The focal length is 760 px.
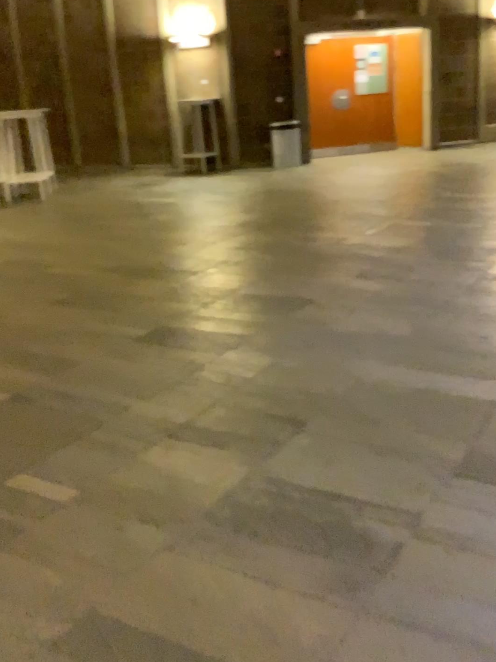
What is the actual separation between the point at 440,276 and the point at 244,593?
329 cm

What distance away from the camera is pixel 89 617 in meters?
1.91

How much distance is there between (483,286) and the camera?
4.54 meters

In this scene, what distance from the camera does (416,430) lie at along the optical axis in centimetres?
275

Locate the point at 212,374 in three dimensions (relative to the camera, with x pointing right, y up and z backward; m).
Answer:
(-0.16, -0.20, -3.48)

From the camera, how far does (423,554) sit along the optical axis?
80.2 inches

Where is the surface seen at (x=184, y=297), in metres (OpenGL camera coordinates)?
(-0.39, 0.21, -4.69)

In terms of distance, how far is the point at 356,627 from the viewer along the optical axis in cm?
178

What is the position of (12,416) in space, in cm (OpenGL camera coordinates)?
(-98, -36, -318)

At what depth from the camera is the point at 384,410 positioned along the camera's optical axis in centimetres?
296

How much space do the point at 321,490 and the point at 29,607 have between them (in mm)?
919

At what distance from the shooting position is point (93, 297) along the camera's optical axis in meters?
4.75

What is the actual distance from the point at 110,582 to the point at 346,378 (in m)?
1.60

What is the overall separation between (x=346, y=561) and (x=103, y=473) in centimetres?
96

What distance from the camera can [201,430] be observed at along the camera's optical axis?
2895 millimetres

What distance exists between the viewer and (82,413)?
124 inches
